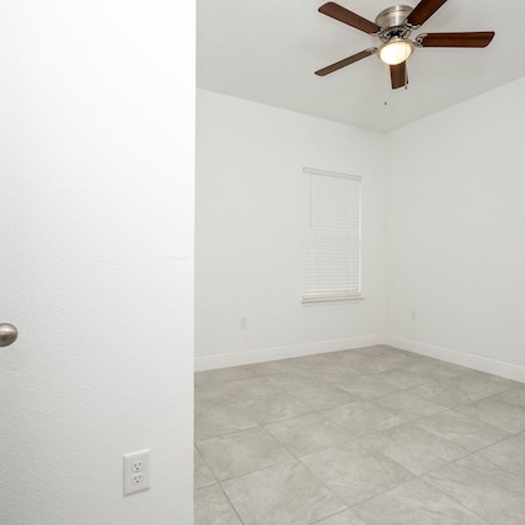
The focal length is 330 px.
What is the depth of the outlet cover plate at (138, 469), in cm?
99.8
